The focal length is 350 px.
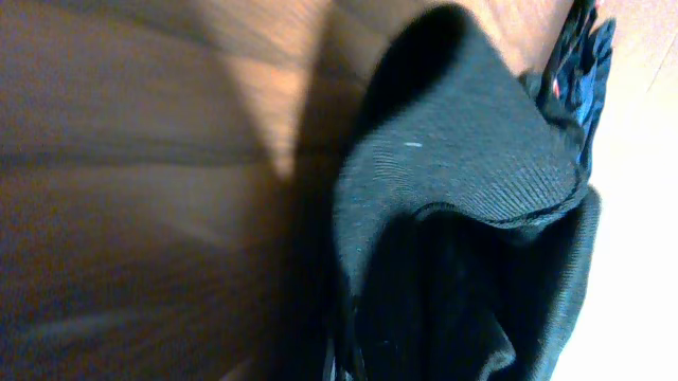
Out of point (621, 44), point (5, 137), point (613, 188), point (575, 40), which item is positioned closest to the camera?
point (5, 137)

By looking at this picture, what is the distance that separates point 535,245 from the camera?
0.279 feet

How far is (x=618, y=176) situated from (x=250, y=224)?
0.928m

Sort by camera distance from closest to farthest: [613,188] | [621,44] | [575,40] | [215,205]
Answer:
[215,205]
[575,40]
[621,44]
[613,188]

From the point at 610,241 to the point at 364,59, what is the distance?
3.136ft

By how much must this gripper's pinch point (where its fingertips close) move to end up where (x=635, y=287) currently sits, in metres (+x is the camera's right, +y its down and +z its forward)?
(0.679, 0.189, 0.691)

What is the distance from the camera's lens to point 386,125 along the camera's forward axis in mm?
65

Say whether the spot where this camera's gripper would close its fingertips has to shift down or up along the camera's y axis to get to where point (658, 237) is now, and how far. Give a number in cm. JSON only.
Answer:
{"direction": "down", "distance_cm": 6.8}

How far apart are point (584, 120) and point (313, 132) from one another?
68.4cm

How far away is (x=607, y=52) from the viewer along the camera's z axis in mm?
602

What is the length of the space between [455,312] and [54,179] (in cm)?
8.9

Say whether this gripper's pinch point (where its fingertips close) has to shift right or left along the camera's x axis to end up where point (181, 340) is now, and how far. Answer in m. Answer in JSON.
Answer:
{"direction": "left", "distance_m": 0.024}

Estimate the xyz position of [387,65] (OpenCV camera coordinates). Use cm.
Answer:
(1.0, -2.6, 7.2)

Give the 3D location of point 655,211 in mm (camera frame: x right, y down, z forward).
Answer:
(673, 43, 730)

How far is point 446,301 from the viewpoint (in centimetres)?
9.3

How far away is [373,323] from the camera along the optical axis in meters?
0.075

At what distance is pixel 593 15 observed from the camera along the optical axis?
523 mm

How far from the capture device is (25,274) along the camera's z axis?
0.033 m

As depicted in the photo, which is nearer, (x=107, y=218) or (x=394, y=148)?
(x=107, y=218)

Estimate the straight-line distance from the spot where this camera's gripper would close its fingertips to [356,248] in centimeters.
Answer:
2.6

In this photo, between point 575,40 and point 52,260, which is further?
point 575,40

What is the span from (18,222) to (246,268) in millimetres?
34

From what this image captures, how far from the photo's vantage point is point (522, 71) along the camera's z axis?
26.7cm

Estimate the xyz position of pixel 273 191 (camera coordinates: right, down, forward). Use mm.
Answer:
(-12, 0, 61)

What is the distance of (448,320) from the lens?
0.091 metres

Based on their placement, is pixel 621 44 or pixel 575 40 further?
pixel 621 44

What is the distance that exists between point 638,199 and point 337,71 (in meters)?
0.935
